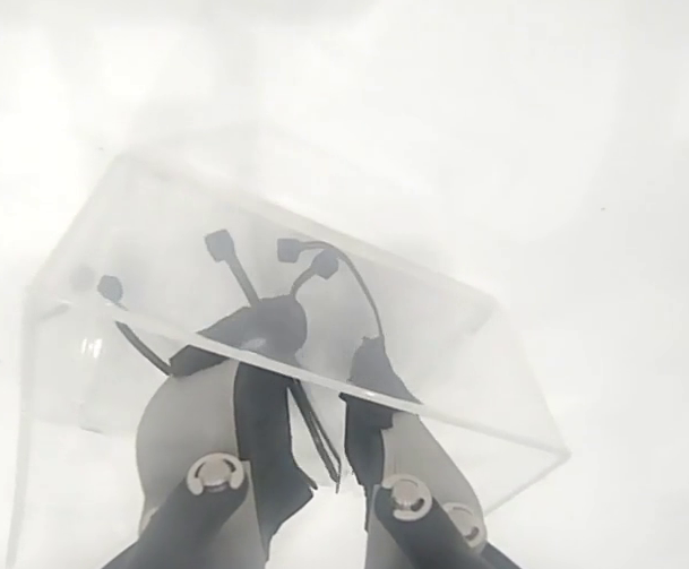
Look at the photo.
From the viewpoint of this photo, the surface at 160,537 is 0.071 m away.
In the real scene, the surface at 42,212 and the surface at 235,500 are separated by 0.074 m, point to point.
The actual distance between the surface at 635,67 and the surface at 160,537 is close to 0.113 m.
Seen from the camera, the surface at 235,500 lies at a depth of 0.078 m.
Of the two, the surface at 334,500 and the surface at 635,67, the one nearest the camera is the surface at 635,67.
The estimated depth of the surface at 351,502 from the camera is 0.182 m.
